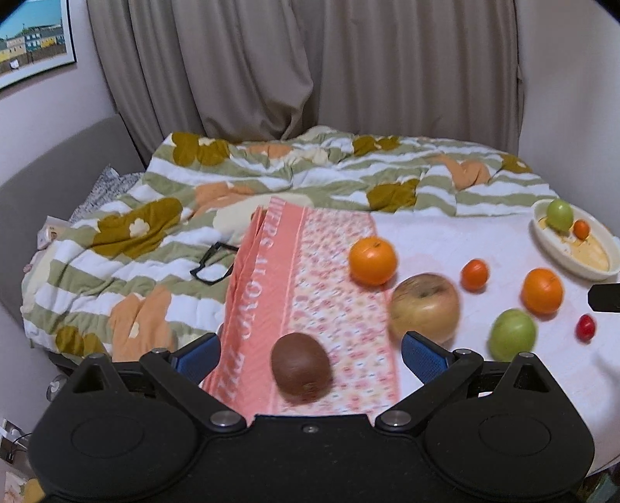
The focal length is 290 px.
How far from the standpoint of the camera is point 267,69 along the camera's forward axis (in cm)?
107.3

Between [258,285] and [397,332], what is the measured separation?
0.596ft

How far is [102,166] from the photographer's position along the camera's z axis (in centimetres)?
106.7

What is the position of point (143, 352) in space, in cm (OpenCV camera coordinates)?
(-37.0, 18.2, 54.2)

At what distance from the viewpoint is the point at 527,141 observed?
1064mm

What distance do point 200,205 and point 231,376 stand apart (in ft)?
2.452

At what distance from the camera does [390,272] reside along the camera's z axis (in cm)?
32.1

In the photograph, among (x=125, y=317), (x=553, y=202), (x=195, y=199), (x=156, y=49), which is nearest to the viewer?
(x=553, y=202)

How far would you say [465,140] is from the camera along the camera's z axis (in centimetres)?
134.6

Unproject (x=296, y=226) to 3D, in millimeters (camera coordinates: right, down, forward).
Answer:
(-24, -69, 451)

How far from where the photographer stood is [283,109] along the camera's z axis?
48.08 inches

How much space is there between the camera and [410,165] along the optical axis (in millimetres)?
972

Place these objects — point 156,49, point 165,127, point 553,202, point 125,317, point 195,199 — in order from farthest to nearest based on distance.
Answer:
point 165,127 > point 156,49 > point 195,199 > point 125,317 > point 553,202

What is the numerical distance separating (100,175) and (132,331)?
0.966 meters

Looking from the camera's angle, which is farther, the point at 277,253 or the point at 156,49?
the point at 156,49

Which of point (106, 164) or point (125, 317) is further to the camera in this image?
point (106, 164)

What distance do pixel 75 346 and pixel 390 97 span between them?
166.6cm

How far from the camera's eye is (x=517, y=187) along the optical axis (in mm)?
823

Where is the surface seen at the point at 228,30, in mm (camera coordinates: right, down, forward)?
(-379, -1096, 945)

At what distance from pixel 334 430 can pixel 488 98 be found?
173.1 centimetres

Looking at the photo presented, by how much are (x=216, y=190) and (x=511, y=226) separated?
2.750 ft

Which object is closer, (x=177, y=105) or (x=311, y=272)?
(x=311, y=272)

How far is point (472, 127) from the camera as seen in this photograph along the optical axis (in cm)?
128.5
